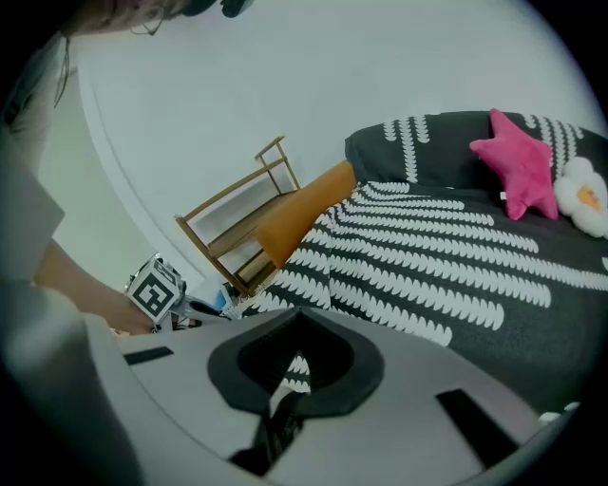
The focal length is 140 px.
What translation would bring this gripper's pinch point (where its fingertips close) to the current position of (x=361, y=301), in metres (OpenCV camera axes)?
(0.139, 0.085, 0.184)

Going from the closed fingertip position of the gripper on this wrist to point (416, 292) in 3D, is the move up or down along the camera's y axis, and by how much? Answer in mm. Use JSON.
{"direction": "down", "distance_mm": 51}

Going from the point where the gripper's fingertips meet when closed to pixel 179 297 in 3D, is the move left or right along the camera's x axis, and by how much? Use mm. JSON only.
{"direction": "left", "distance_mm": 193}

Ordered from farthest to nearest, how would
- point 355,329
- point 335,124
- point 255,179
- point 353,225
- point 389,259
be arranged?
point 255,179
point 335,124
point 353,225
point 389,259
point 355,329

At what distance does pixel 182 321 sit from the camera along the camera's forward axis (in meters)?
0.184

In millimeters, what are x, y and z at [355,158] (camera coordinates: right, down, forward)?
(256, -388, 608)

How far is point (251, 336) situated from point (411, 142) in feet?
2.413

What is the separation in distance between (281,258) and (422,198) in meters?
0.535

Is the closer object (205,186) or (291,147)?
(205,186)

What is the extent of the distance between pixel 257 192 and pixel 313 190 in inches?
27.21

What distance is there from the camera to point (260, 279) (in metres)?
0.969

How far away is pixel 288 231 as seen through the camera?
0.451 meters

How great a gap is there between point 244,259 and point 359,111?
1.176 metres

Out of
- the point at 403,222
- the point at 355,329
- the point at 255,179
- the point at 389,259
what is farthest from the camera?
the point at 255,179

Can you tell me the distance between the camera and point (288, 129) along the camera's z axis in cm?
83.0

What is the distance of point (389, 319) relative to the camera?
234 mm

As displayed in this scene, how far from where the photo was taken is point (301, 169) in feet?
3.313

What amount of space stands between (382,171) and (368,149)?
0.398ft

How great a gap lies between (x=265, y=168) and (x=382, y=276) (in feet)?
2.465

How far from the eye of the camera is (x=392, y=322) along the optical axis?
22.8 centimetres

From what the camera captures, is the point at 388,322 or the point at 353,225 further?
the point at 353,225

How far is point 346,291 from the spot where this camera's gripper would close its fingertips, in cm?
25.7

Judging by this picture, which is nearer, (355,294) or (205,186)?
(355,294)

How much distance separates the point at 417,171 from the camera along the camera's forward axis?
0.462 m

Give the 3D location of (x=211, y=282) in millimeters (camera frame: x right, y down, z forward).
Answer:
(-629, 300, 883)

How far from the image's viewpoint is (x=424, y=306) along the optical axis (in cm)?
20.4

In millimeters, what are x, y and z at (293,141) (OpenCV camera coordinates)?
(-61, -675, 882)
